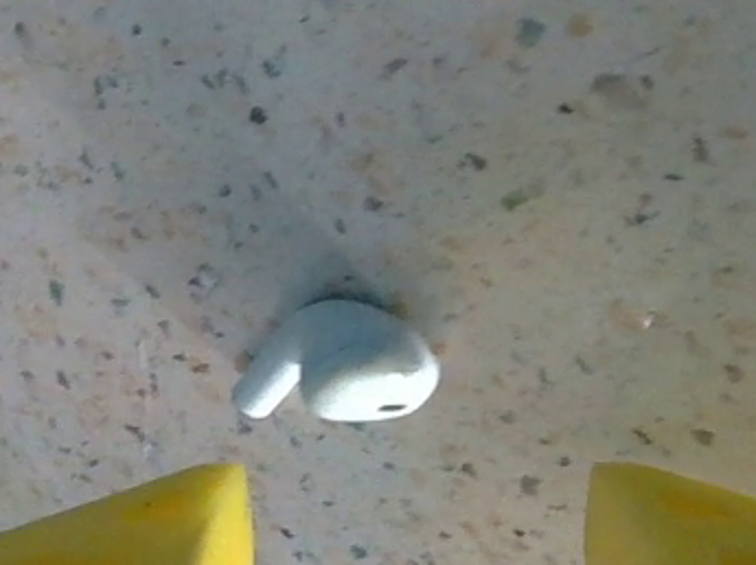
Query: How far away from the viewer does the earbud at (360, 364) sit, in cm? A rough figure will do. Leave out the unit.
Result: 10
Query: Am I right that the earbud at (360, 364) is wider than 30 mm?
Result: no
